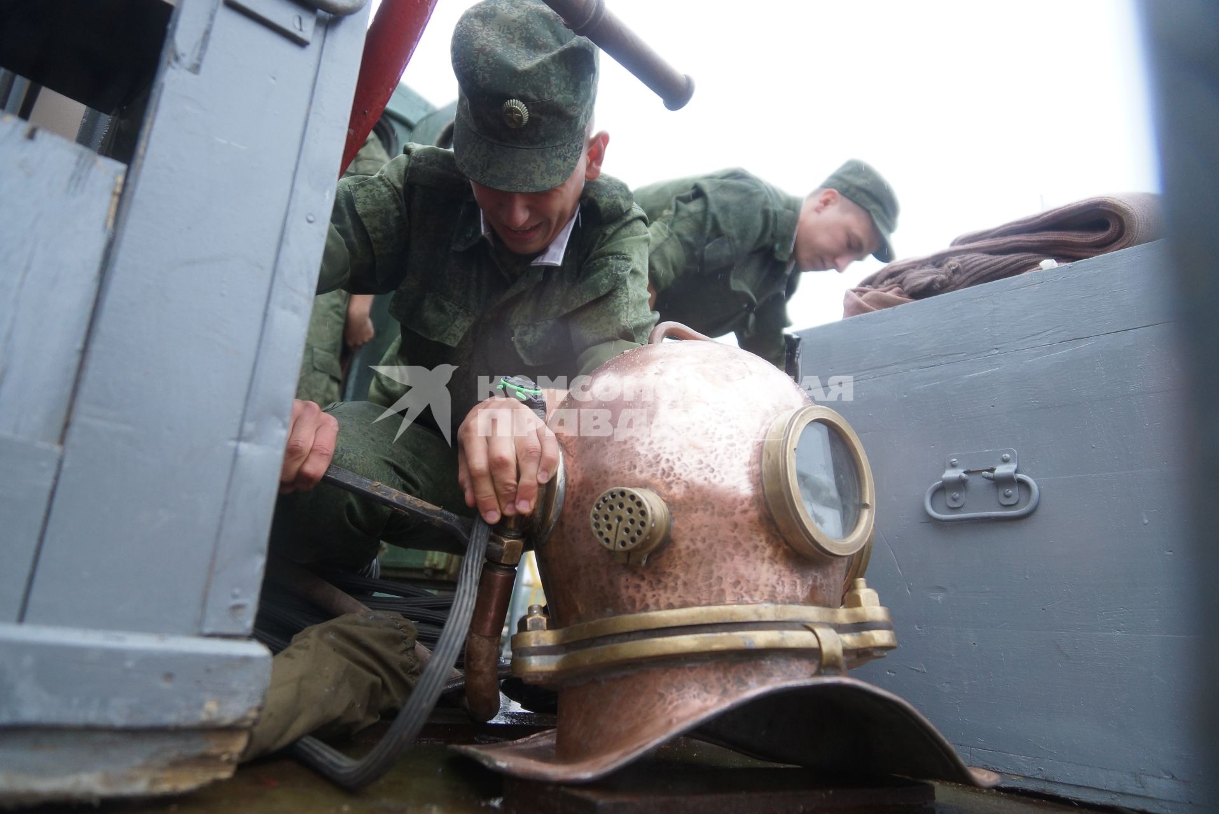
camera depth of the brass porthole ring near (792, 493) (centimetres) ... 80.8
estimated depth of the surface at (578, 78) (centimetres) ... 119.7
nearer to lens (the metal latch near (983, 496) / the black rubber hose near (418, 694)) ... black rubber hose
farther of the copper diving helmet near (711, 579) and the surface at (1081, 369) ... surface at (1081, 369)
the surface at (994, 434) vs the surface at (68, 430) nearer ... surface at (68, 430)
